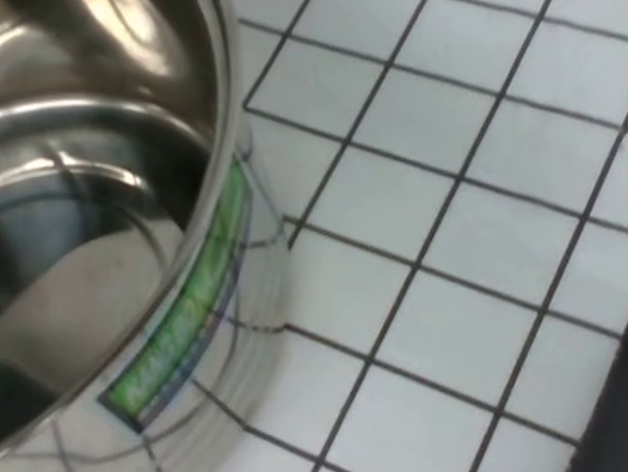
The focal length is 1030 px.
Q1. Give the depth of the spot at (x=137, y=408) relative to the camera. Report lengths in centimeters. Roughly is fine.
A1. About 26 centimeters.

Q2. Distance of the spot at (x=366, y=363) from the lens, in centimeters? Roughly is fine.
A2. About 38 centimeters.

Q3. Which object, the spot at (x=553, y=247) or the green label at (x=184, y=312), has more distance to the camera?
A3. The spot at (x=553, y=247).

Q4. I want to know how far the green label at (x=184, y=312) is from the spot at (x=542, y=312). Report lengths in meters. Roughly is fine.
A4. About 0.17 meters.

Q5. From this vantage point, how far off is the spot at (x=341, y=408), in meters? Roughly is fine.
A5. About 0.37 meters.

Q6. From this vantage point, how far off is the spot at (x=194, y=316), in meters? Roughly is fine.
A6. About 0.26 meters.

